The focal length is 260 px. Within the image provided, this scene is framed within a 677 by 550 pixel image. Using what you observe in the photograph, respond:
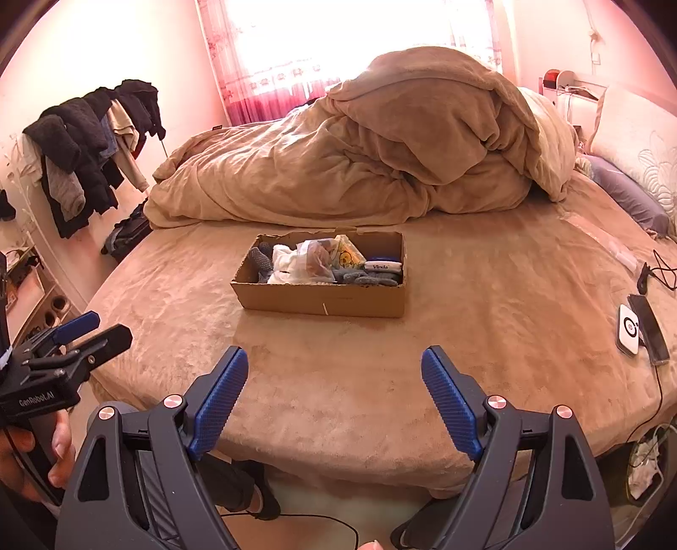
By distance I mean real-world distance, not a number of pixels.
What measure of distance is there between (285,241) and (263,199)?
194 mm

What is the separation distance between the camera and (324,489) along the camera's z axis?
0.55m

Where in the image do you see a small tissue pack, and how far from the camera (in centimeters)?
(382, 265), 35.8 centimeters

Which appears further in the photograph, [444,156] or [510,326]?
[444,156]

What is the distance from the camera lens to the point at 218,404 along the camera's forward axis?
0.277 feet

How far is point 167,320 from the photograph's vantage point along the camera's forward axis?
0.42 meters

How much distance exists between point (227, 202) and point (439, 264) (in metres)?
0.54

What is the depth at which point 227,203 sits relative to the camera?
629 millimetres

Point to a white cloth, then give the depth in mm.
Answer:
[284,265], 396 mm

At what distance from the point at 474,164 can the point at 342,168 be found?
0.893 feet

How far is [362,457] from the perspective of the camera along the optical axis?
0.24m

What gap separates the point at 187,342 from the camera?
15.01 inches

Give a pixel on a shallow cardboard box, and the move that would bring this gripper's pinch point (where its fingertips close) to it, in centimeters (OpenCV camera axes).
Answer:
(322, 301), offset (-1.8, -0.3, 22.8)

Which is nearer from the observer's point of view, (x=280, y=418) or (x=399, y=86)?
(x=280, y=418)

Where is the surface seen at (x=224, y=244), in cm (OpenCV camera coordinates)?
(-27.1, -8.1, 59.6)

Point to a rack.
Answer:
(89,148)

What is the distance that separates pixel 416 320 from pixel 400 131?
1.015 ft

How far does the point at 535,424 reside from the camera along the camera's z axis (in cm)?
6.0

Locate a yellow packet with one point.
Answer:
(349, 256)

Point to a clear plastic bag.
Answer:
(315, 260)

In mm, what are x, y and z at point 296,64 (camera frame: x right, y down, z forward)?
(-391, -2196, 2014)

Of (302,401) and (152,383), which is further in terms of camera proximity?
(152,383)

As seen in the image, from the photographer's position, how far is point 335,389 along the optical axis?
301 millimetres
